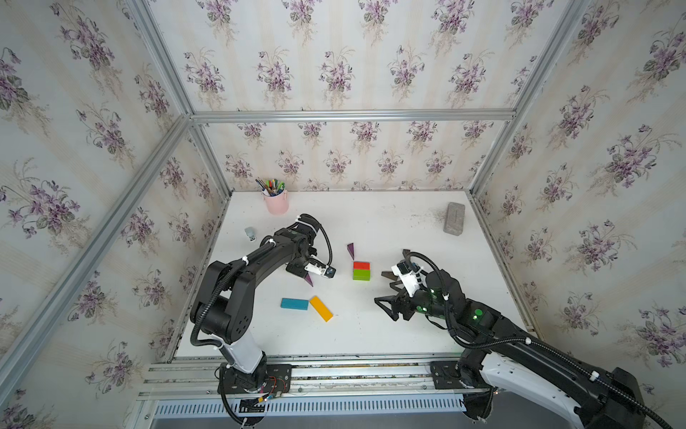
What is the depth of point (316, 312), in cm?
86.6
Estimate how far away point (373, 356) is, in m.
0.801
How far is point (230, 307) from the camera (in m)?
0.462
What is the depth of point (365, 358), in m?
0.793
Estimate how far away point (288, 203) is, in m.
1.179
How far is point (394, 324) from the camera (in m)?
0.841
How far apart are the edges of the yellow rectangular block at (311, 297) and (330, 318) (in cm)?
9.7
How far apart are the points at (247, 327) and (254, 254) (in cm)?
14.2
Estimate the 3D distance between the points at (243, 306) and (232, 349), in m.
0.132
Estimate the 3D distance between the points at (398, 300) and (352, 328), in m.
0.252
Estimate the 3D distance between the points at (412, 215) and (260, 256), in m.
0.767
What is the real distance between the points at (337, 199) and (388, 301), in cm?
63.7
